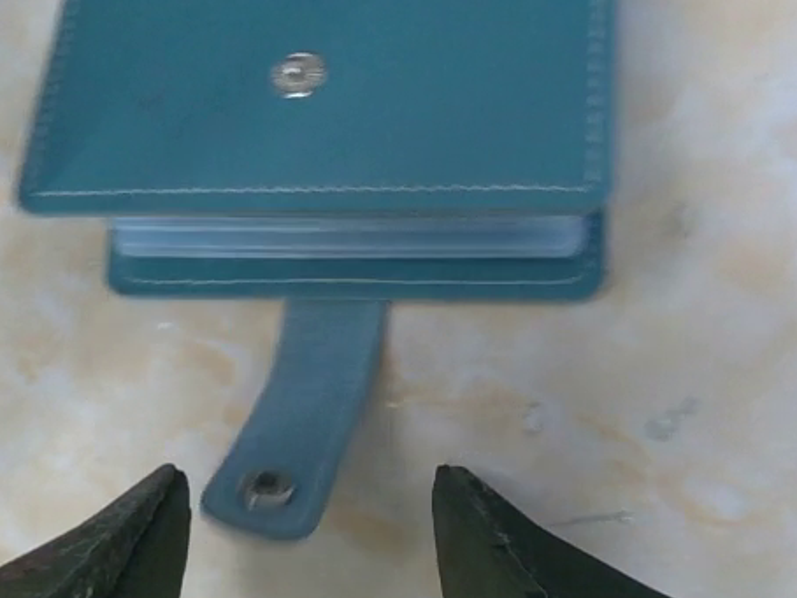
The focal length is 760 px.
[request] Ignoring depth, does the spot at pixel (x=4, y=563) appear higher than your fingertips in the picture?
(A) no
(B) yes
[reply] A
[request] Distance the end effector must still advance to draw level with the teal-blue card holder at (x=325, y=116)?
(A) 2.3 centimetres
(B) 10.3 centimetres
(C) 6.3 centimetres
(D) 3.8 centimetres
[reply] D
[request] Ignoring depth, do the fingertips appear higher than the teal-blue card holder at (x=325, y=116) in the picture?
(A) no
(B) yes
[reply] A
